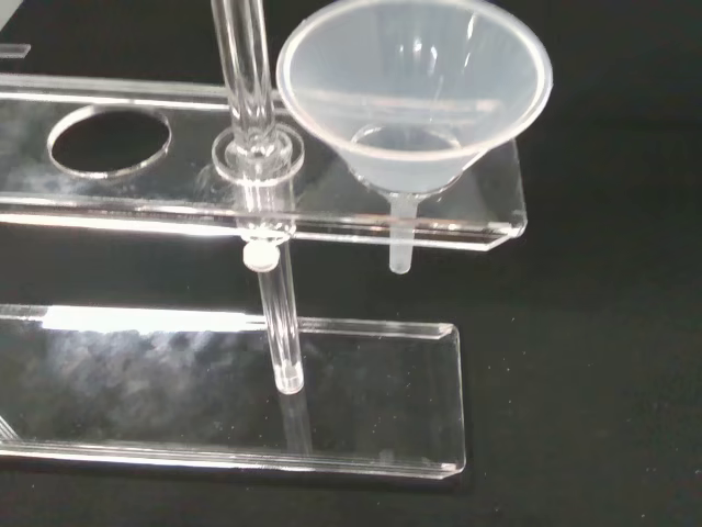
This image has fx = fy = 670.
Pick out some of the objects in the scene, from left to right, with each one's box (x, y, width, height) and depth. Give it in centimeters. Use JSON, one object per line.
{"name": "clear glass tube", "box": [212, 0, 63, 156], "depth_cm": 21.8}
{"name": "clear glass tube", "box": [258, 243, 46, 151], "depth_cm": 31.5}
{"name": "clear plastic funnel", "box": [278, 0, 274, 218], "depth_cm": 26.2}

